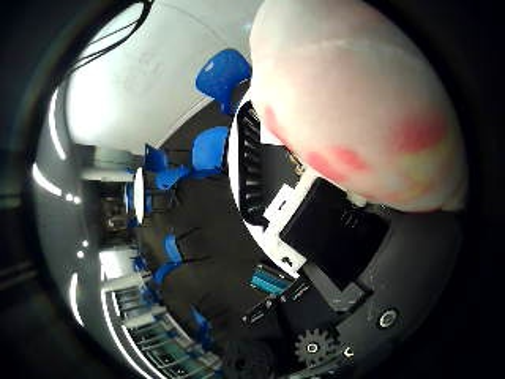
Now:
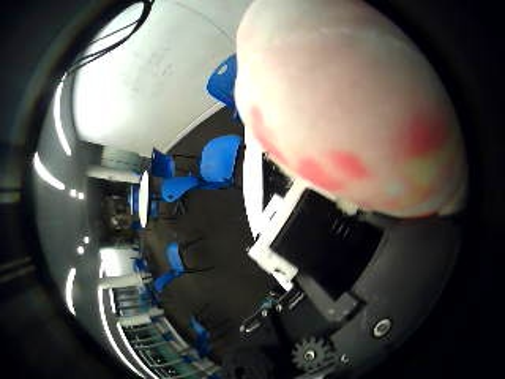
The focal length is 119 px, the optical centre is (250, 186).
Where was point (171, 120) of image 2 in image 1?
[161, 116]
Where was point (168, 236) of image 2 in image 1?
[164, 229]
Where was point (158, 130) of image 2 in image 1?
[148, 126]
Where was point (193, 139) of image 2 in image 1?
[182, 134]
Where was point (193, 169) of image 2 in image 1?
[185, 162]
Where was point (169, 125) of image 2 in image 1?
[159, 121]
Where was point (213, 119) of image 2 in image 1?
[201, 114]
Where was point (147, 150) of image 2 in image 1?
[138, 148]
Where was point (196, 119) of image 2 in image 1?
[185, 113]
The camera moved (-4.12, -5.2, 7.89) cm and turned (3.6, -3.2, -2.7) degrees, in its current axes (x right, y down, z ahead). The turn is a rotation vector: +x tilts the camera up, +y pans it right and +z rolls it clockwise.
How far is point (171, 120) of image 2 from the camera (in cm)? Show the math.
Match in image 1: (161, 116)
Lens distortion: too large to triangulate
Depth by eye ~ 204.5 cm
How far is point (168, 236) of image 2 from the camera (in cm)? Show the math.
Match in image 1: (164, 229)
Lens distortion: too large to triangulate
Depth by eye ~ 250.5 cm
